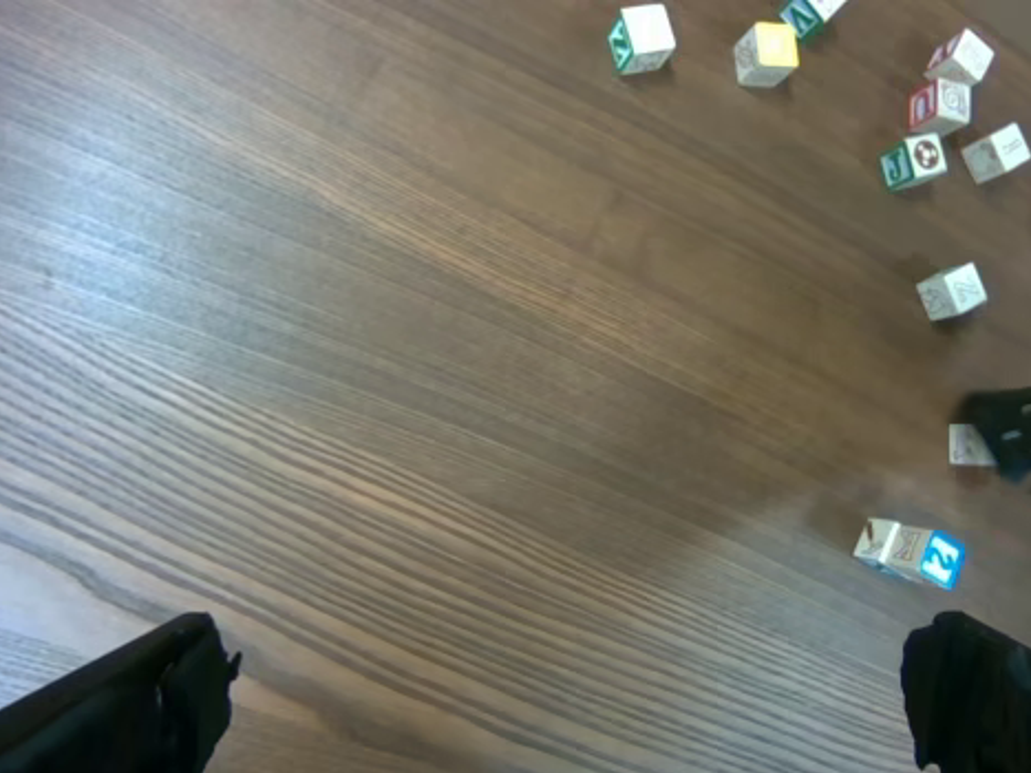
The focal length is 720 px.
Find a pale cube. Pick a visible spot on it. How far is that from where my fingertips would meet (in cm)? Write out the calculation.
Where the fingertips would meet: pixel (569, 652), depth ≈ 9.5 cm
Pale cube: pixel (643, 34), depth ≈ 45.5 cm
Ahead = object depth − fingertip depth = 45.5 − 9.5 = 36.0 cm
Right of the fingertips ≈ 4.3 cm
Down from the fingertips ≈ -26.7 cm
Straight-line distance = √(ahead² + right² + down²) = √(36.0² + 4.3² + (-26.7)²) = 45.0 cm
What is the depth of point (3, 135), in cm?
37.5
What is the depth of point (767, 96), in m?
0.513
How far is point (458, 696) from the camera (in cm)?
41.8
